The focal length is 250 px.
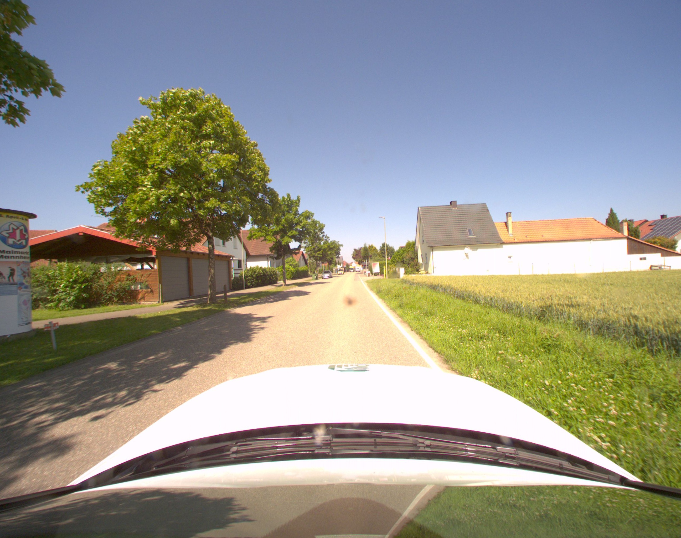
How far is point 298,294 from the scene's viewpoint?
16884 mm

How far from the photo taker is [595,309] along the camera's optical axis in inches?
223

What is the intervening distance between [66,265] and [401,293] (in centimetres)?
1608

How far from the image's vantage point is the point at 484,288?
9.89 m

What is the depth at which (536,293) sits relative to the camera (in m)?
7.92

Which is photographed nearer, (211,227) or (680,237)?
(211,227)

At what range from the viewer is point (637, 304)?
18.4 ft

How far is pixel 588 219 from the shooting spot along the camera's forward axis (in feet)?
110

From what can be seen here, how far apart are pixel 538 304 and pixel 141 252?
18.3 meters

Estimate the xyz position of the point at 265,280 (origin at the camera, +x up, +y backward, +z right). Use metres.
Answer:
(-1.57, -29.93, -9.34)

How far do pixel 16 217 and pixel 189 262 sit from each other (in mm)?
10814

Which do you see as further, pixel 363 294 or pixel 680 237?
pixel 680 237

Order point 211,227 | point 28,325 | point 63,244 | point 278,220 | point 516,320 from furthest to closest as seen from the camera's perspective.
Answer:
1. point 278,220
2. point 63,244
3. point 211,227
4. point 28,325
5. point 516,320

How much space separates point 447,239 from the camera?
33.1m

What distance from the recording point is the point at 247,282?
2547 cm

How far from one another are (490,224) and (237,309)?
33.6 meters

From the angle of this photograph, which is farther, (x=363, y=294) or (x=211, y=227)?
(x=363, y=294)

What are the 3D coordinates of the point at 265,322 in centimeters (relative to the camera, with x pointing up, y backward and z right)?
(-163, -760, -238)

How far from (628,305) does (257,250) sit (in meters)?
44.0

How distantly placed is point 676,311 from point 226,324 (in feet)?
33.4

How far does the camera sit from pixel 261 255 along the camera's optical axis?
43.5 meters

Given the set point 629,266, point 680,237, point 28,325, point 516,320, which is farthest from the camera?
point 680,237

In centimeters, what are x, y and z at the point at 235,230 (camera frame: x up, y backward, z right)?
(220, -1536, -665)
